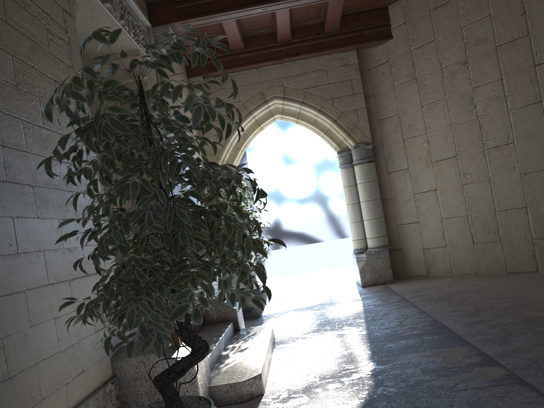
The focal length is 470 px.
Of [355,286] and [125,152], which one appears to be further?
[355,286]

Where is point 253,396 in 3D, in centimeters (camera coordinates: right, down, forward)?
(-10, 93, 256)

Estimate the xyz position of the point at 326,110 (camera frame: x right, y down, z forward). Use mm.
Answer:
(682, -1448, 5891)

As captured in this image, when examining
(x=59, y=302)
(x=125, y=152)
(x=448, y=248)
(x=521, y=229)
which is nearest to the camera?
(x=125, y=152)

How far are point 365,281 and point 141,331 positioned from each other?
15.4 ft

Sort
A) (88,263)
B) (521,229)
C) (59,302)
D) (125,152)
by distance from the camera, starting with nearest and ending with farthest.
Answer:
(125,152)
(59,302)
(88,263)
(521,229)

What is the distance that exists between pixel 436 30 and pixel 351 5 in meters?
1.02

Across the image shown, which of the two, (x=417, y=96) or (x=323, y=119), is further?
(x=323, y=119)

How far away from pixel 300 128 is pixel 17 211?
6.35m

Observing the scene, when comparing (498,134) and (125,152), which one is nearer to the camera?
(125,152)

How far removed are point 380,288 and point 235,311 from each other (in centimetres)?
227

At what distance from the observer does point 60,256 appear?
2040 millimetres

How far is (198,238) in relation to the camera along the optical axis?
1.54 meters

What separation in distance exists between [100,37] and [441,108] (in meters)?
4.76

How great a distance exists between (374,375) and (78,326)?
1.55 meters

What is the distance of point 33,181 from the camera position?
1927 mm

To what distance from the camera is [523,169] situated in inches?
189

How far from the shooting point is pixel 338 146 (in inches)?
238

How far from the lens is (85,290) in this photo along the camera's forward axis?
222cm

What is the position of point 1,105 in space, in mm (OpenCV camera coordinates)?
(-1031, -459, 1793)

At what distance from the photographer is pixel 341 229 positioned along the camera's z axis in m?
7.73

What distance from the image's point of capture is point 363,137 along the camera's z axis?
5.87 m

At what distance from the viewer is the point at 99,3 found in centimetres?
307
